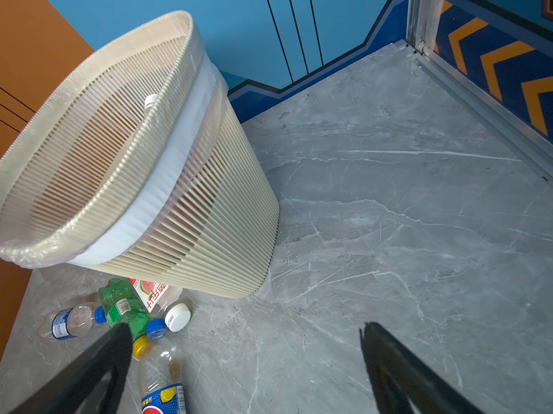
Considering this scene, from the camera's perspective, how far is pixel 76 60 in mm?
393

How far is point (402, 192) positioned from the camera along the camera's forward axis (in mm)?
383

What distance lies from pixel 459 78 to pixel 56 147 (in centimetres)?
68.8

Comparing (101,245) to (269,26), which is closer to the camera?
(101,245)

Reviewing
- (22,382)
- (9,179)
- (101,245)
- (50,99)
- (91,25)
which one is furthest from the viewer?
(22,382)

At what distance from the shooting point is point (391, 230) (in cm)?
36.4

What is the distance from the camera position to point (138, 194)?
0.483ft

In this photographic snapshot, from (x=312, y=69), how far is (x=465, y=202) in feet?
1.288

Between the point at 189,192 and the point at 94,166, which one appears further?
the point at 94,166

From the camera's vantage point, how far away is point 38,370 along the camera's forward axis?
459 mm

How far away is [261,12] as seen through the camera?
432mm

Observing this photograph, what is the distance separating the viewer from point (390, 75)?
49.1 centimetres

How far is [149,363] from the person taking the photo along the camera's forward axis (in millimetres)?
388

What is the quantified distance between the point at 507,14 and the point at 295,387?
572mm

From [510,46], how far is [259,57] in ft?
1.320

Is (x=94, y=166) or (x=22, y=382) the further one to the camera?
(x=22, y=382)

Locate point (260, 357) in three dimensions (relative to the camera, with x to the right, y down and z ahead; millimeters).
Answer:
(-25, 202, 342)

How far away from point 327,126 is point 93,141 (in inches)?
16.24

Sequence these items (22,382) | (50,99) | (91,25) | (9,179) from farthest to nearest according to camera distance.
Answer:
(22,382) > (91,25) > (50,99) > (9,179)

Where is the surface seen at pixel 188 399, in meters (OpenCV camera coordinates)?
(-0.135, 0.271, 0.346)

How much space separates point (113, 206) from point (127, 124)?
0.914ft

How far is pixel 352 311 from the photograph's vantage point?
0.335 m

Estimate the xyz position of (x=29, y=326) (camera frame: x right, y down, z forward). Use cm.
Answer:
(-63.6, 28.8, 53.0)
